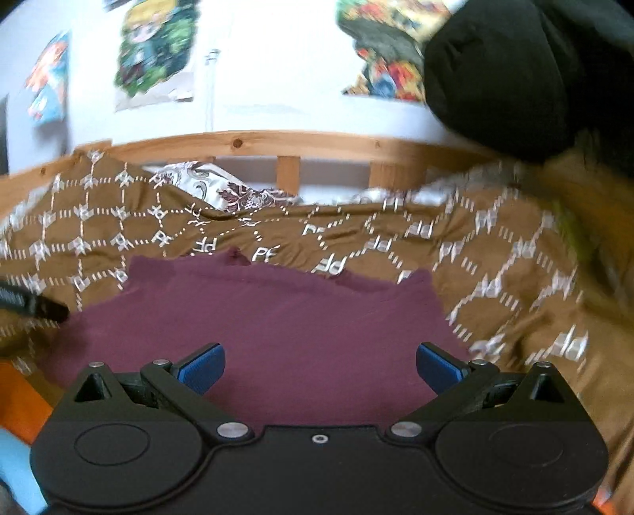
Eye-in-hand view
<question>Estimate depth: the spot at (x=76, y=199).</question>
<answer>14.5 inches.</answer>
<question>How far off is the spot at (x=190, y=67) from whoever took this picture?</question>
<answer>20.8 inches.</answer>
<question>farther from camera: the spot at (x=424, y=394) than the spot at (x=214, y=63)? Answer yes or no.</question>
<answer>No.</answer>
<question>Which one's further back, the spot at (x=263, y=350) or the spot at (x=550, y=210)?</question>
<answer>The spot at (x=550, y=210).</answer>
